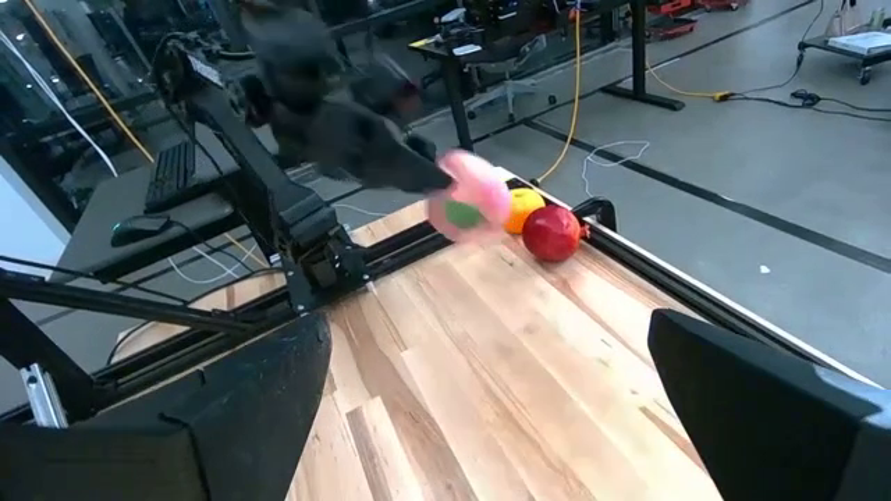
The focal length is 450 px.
What's the distance from my viewpoint to the dark red apple in centimeters? 62.5 cm
Determine whether the dark red apple is narrower than 20 cm. Reply YES or NO. YES
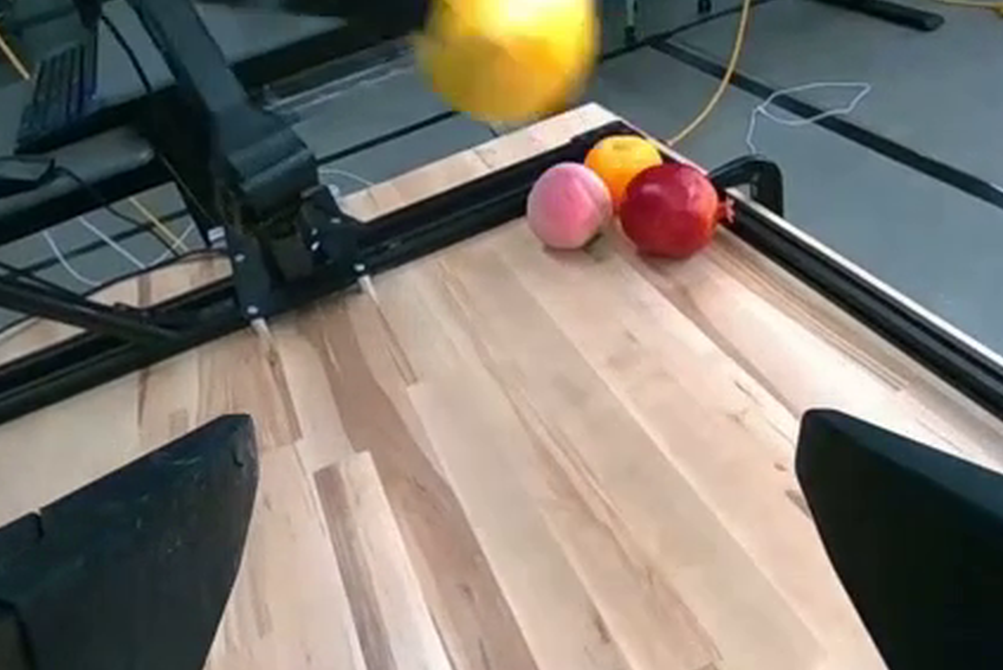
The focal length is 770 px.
What's the distance from my viewpoint to the black corner post at (859, 1) in centimeters? 310.7 cm
